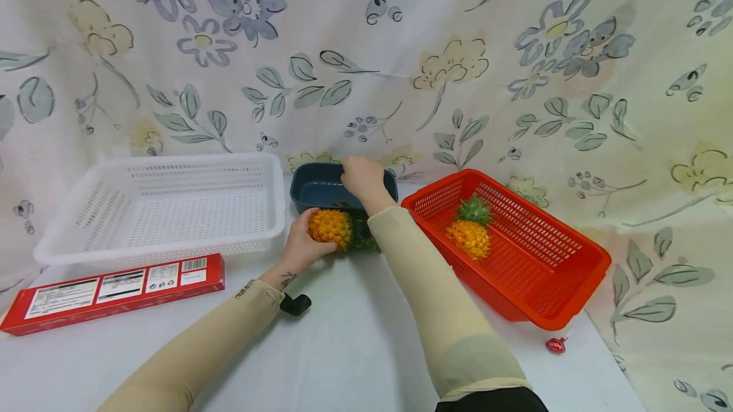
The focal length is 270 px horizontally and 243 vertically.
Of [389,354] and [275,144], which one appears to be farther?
[275,144]

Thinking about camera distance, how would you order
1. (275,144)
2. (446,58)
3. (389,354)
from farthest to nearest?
(275,144), (446,58), (389,354)

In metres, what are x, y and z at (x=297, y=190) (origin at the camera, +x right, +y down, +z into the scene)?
(-0.177, -0.043, 0.680)

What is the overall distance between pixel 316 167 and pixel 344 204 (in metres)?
0.17

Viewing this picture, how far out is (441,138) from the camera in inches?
24.56

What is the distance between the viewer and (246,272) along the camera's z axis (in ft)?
1.67

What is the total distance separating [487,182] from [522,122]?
172mm

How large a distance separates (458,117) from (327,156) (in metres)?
0.31

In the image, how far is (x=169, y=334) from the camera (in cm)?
39.8

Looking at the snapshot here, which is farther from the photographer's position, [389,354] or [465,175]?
[465,175]

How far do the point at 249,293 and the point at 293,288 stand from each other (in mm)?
123

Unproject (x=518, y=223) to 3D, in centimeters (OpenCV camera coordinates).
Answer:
(34.9, 4.5, 61.9)

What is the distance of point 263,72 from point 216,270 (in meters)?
0.41

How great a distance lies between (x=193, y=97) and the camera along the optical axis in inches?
20.93

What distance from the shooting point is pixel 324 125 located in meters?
0.58

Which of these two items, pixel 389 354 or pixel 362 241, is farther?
pixel 362 241

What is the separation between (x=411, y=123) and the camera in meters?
0.58

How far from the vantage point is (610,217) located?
0.53 m

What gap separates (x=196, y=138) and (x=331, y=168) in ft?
1.06

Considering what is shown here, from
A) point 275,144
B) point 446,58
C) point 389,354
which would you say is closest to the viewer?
point 389,354

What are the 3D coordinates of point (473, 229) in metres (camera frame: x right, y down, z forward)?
(0.211, 0.052, 0.530)

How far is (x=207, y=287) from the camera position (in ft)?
1.49

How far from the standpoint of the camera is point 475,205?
1.978 feet
